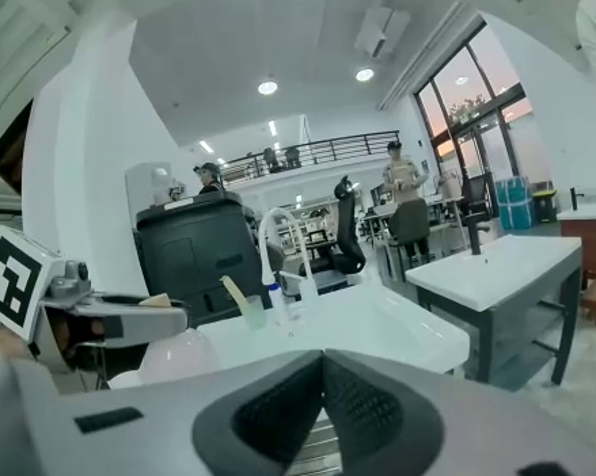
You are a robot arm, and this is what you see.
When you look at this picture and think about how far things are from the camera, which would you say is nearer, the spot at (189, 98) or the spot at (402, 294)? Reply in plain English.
It looks like the spot at (402, 294) is nearer.
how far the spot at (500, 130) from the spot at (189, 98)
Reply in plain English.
Roughly 7.40m in a straight line.
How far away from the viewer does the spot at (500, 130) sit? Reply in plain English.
Somewhere near 2.82m.
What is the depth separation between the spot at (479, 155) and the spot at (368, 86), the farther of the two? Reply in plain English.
Estimated 1.63m.
